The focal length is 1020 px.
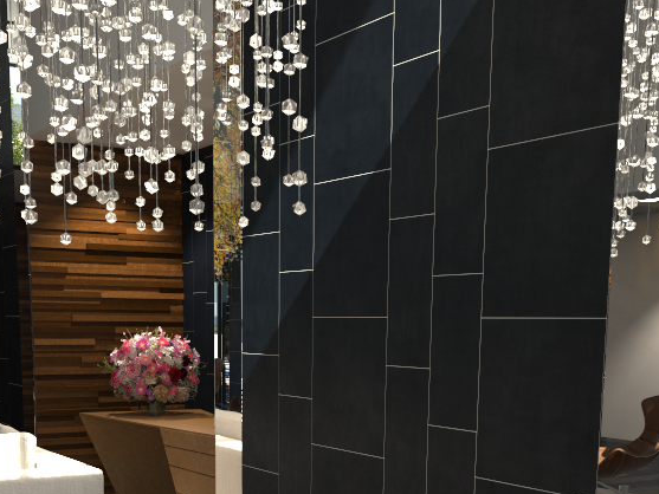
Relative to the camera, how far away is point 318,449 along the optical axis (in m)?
4.43

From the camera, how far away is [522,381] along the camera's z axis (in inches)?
134

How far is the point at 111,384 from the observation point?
7.70 metres

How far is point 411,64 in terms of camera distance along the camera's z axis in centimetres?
403

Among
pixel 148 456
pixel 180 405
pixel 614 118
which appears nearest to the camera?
pixel 614 118

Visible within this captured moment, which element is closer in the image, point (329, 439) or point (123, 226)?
point (329, 439)

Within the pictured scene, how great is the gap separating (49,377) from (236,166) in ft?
12.0

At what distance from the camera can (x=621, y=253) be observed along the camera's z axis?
3101mm

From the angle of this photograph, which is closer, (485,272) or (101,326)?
(485,272)

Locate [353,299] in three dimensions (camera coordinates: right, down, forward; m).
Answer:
(0.10, 0.22, 4.27)

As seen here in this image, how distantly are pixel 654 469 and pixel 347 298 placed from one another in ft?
5.57

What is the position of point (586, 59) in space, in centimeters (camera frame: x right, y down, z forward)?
(76, -53, 329)

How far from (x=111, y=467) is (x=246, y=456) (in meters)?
3.30

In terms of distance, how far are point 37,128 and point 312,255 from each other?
3.98 metres

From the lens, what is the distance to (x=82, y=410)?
8.14m

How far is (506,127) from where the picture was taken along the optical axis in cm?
357

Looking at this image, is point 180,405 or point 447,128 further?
point 180,405

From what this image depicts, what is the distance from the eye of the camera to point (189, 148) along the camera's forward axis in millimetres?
3747

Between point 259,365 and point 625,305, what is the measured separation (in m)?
2.23

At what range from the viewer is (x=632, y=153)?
3107mm

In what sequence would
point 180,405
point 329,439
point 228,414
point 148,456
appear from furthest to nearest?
point 180,405
point 148,456
point 228,414
point 329,439

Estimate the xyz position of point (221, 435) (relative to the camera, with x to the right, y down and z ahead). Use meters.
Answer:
(-0.56, 0.96, 5.22)

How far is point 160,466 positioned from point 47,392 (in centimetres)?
106
